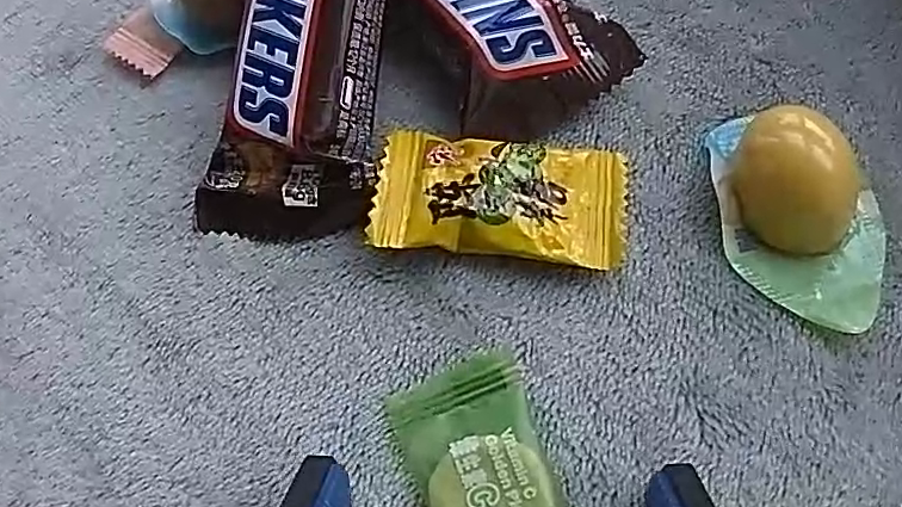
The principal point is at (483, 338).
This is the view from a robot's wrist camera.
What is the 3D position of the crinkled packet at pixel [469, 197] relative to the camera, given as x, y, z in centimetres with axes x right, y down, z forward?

(-0.4, -1.7, 13.3)

